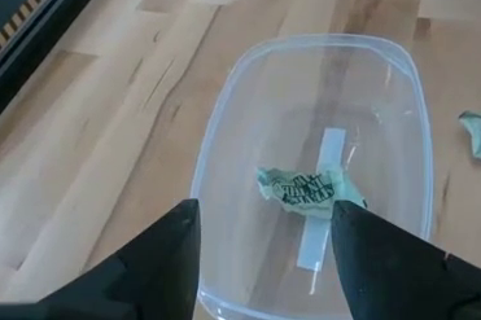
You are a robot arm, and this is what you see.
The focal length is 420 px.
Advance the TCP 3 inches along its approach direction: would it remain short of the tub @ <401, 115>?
yep
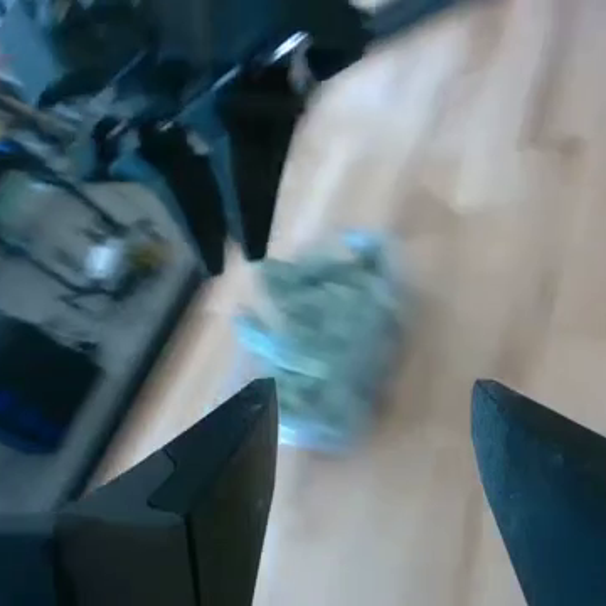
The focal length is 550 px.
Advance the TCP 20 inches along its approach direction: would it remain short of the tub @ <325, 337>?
nope
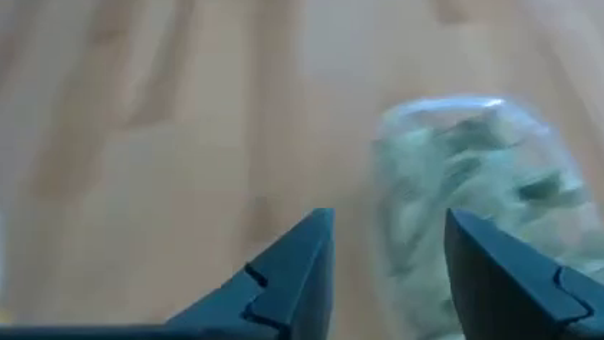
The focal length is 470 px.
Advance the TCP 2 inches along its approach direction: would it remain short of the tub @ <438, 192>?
yep
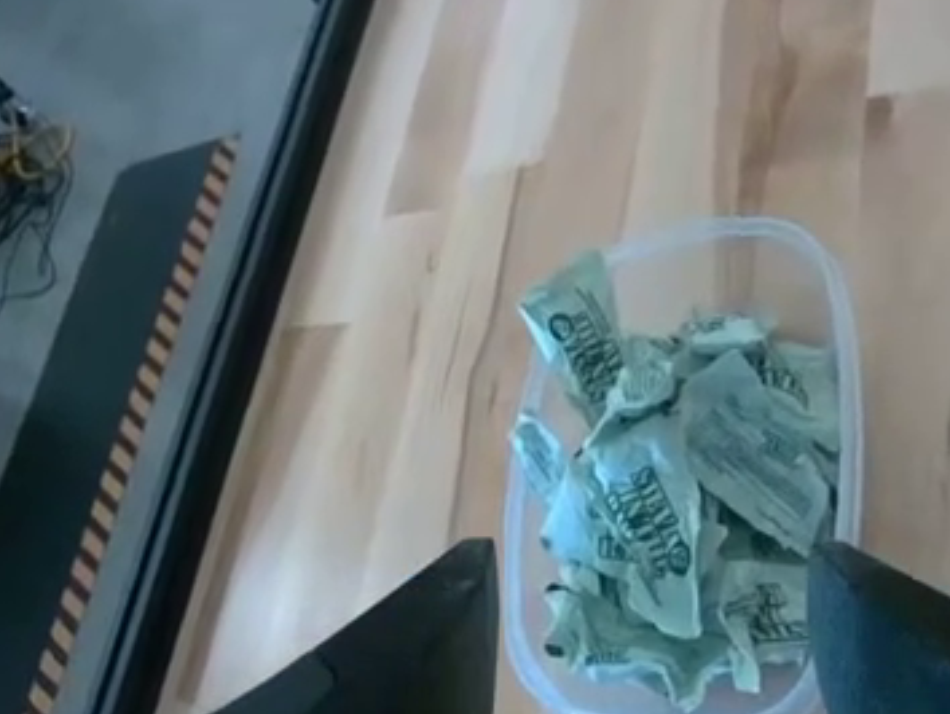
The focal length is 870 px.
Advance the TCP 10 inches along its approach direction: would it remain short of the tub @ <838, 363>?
nope
